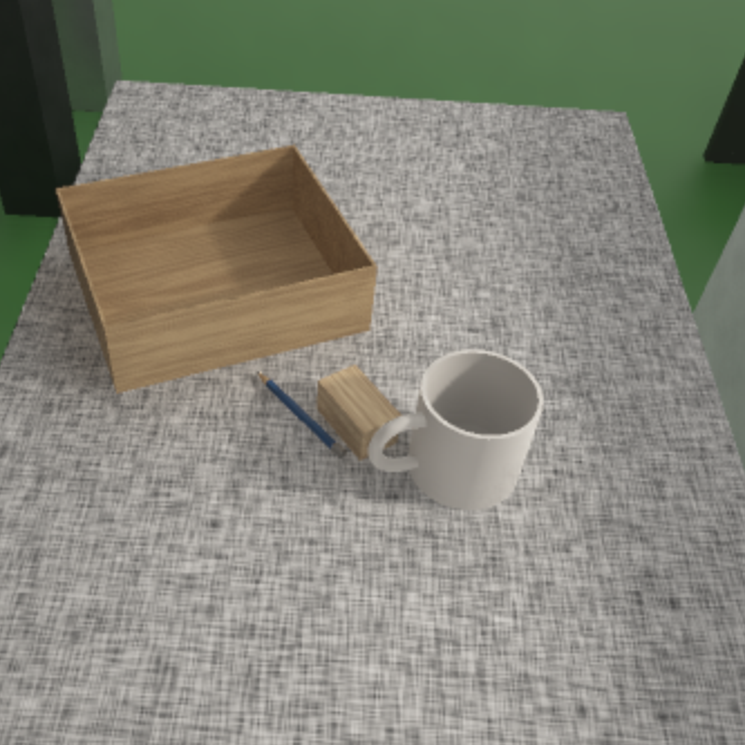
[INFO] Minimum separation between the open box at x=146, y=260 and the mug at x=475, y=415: 11.2 cm
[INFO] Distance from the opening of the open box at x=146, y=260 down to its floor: 6.5 cm
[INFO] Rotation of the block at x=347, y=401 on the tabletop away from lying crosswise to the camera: 55°
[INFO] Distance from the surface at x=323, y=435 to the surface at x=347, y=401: 3.2 cm
